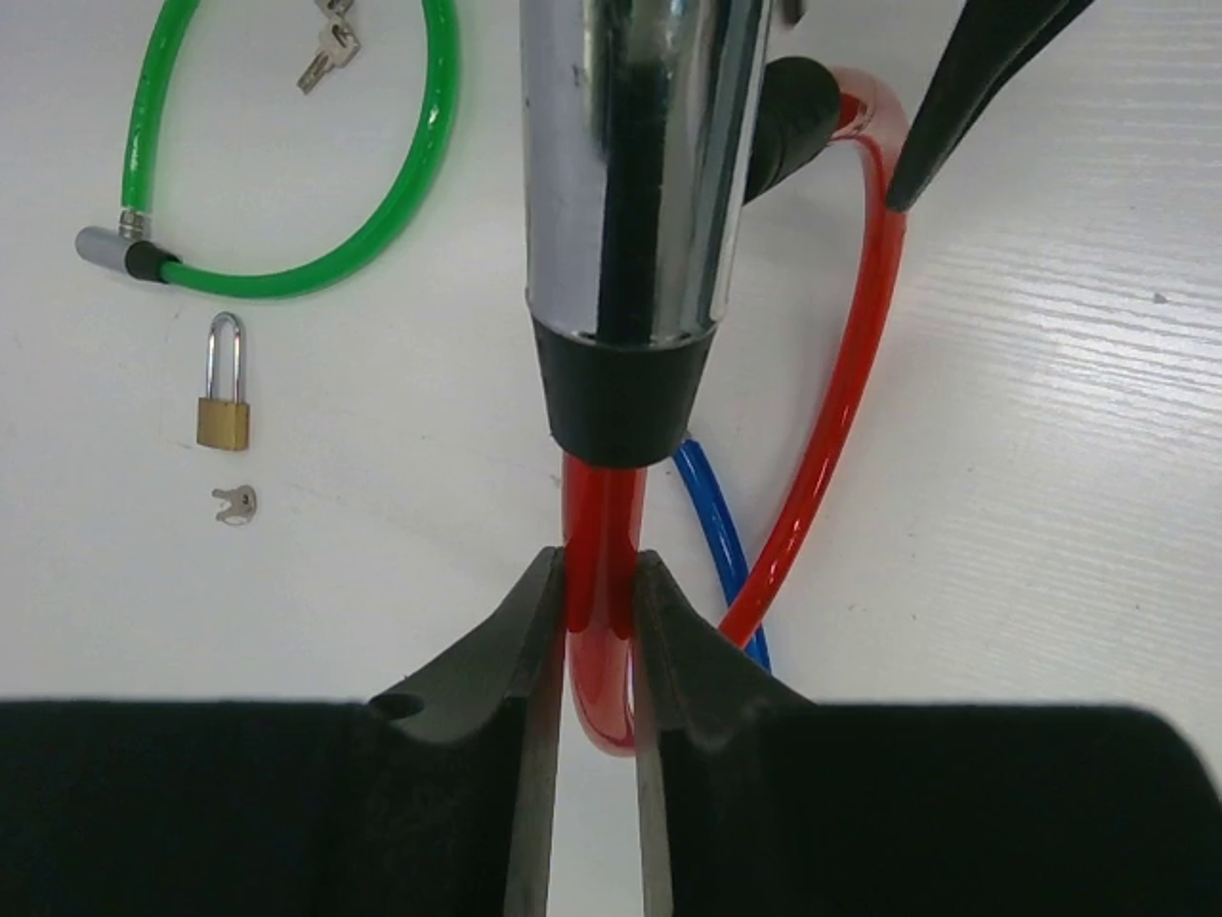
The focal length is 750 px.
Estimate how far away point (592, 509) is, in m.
0.116
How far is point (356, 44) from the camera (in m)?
0.341
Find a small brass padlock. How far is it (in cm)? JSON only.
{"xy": [222, 428], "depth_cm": 39.6}
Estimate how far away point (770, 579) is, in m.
0.290
